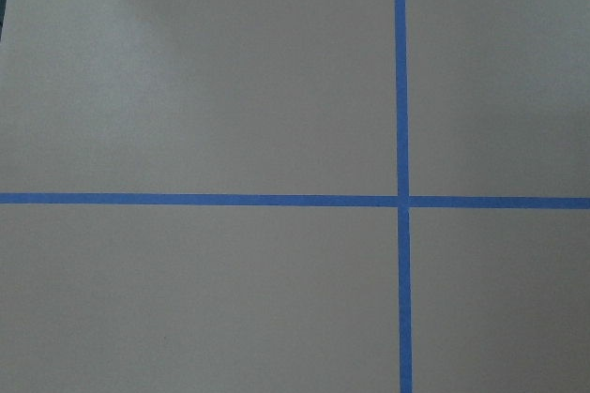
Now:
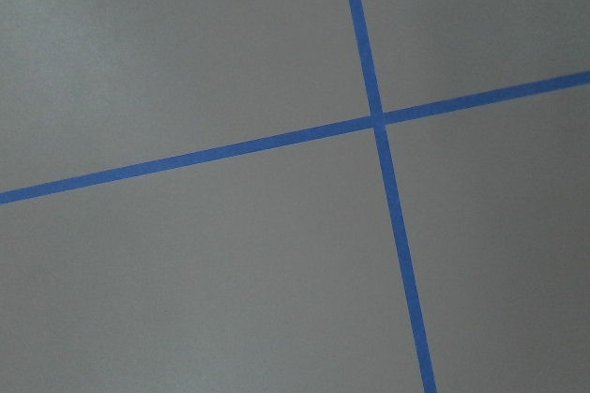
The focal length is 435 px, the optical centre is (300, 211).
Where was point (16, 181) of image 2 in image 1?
[59, 185]
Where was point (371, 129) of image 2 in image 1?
[395, 208]
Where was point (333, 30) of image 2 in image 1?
[377, 115]
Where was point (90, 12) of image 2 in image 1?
[168, 55]
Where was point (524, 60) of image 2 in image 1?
[545, 176]
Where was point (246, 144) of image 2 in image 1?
[277, 197]
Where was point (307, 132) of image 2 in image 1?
[336, 198]
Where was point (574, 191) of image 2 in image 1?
[576, 306]
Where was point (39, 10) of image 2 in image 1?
[124, 44]
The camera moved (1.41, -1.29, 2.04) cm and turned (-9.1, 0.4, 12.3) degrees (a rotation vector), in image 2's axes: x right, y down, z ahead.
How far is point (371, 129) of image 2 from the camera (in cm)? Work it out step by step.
Match in image 1: (395, 208)
Lens distortion: small
With the camera's turn undone = (395, 208) rotated by (9.1, -0.4, -12.3) degrees = (383, 118)
Shift in x = 383 - 371 = 12 px
Pixels from centre = 383 - 300 = 83 px
Depth = (focal length · move right - pixels from centre · move ahead) / shift = (435 · 1.41 - 83 · 2.04) / 12 = (613.35 - 169.32) / 12 = 444.03 / 12 = 37.0 cm
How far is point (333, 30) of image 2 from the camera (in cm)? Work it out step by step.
Match in image 1: (377, 115)
Lens distortion: small
With the camera's turn undone = (377, 115) rotated by (9.1, -0.4, -12.3) degrees = (347, 25)
Shift in x = 347 - 333 = 14 px
Pixels from centre = 347 - 300 = 47 px
Depth = (focal length · move right - pixels from centre · move ahead) / shift = (435 · 1.41 - 47 · 2.04) / 14 = (613.35 - 95.88) / 14 = 517.47 / 14 = 37.0 cm
